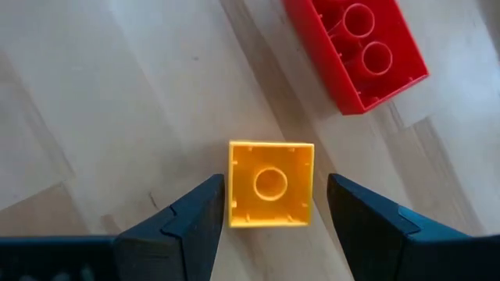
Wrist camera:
In which direction, leftward or rightward from the camera, would a sideways sweep of the small orange block near (269, 198) bring it into contact with the red block near (353, 31)? Rightward.
Using column numbers that increase to the right, is the column of the small orange block near (269, 198) the smaller number compared with the red block near (353, 31)? Yes.
